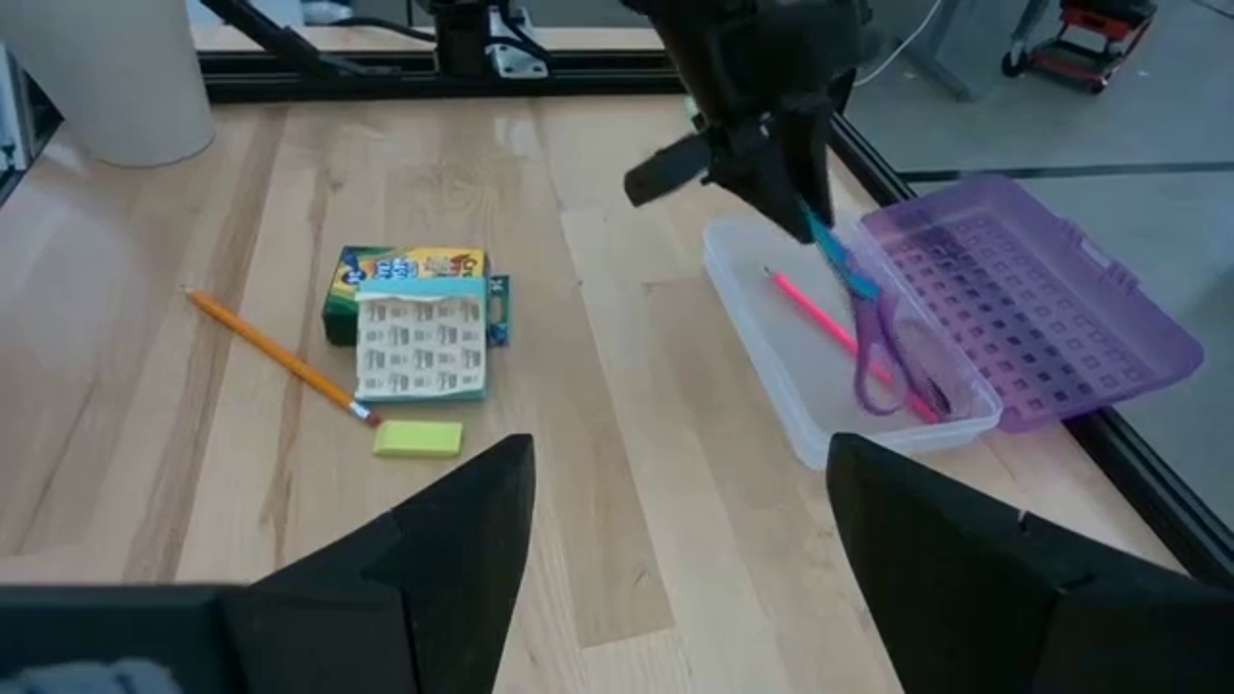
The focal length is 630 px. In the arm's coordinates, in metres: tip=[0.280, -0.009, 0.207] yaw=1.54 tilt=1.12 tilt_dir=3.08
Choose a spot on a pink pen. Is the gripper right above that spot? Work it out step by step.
Pink pen: at (820, 313)
Where the gripper would land: below the picture
Offset right in the picture ≈ 0.149 m
Offset up in the picture ≈ 0.274 m
Picture right, in the arm's axes = (cos(yaw), sin(yaw)) = (cos(1.54), sin(1.54)) = (0.031, 1.000)
Picture up, in the arm's axes = (-sin(yaw), cos(yaw)) = (-1.000, 0.031)
Move = offset right × picture right + offset up × picture up = 0.149 × (0.031, 1.000) + 0.274 × (-1.000, 0.031) = (-0.269, 0.157) m
Goal = tip + move = (0.280, -0.009) + (-0.269, 0.157) = (0.011, 0.148) m
Distance to move = √((-0.269)² + 0.157²) = 0.311 m
Lined up (within 0.02 m)? 0.311 ≥ 0.02, so no
